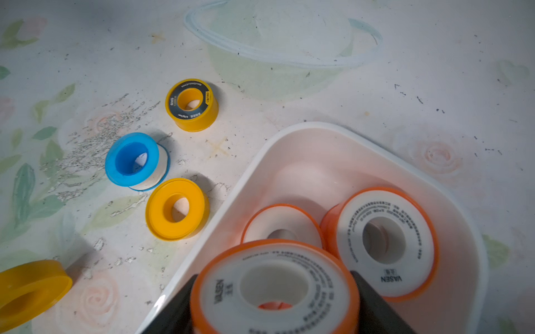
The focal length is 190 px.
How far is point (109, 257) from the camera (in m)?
0.19
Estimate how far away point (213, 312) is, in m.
0.06
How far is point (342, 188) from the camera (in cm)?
19.5
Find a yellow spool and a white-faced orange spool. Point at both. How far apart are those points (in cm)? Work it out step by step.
Yellow spool: at (194, 118), depth ≈ 20.7 cm
White-faced orange spool: at (357, 221), depth ≈ 13.9 cm
Gap across the image ≈ 17.3 cm
Depth gap = 20.7 - 13.9 = 6.8 cm
Straight-line distance = sqrt(gap across the image^2 + depth gap^2) = sqrt(17.3^2 + 6.8^2) = 18.6 cm
